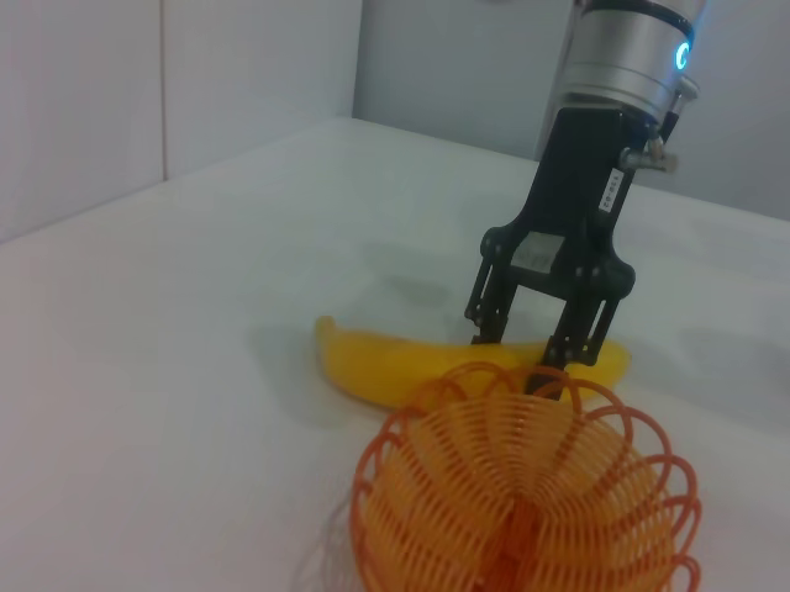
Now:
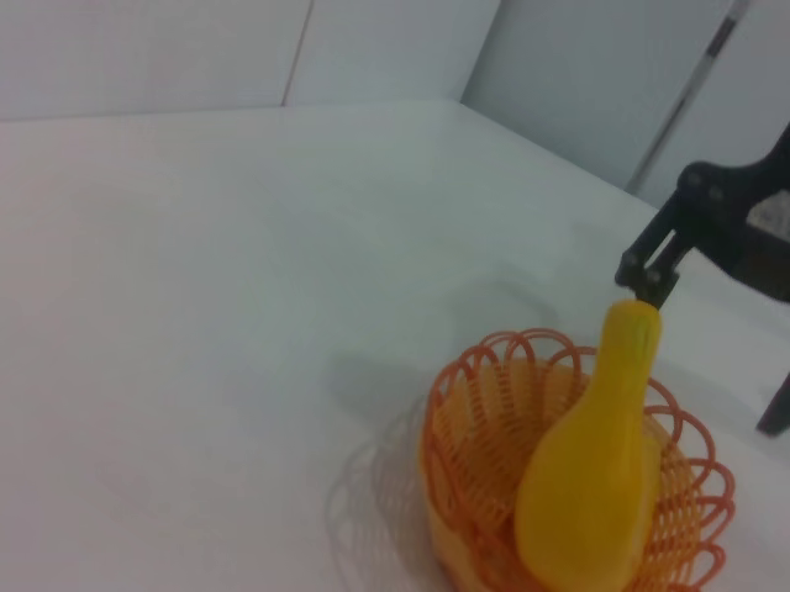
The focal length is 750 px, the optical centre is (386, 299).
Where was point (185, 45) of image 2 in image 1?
[37, 154]
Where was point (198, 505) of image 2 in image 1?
out of view
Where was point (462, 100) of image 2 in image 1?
[352, 114]
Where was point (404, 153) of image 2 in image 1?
[302, 192]
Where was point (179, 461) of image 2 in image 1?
out of view
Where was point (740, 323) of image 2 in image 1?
[676, 269]
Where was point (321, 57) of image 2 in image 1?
[190, 119]
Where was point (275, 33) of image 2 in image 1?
[132, 112]
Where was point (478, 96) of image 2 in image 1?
[367, 105]
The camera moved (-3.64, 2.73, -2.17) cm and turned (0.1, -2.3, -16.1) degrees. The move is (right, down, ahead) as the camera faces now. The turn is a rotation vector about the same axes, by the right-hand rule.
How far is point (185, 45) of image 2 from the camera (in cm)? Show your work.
In image 1: (37, 154)
Lens distortion: small
Without the rotation = (37, 154) rotated by (-0.1, 2.3, 16.1) degrees = (125, 72)
Disparity in x = 125 − 185 = -60 px
Pixels from centre = 125 − 386 = -261 px
Depth = (focal length × move right − pixels from centre × move ahead) / disparity = (750 × (-3.64) − (-261) × (-2.17)) / (-60) = (-2730 − 566.37) / (-60) = -3296.37 / (-60) = 54.9 cm
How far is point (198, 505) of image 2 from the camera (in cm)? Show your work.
In image 1: out of view, so can't triangulate
Depth by eye ≈ 27.5 cm
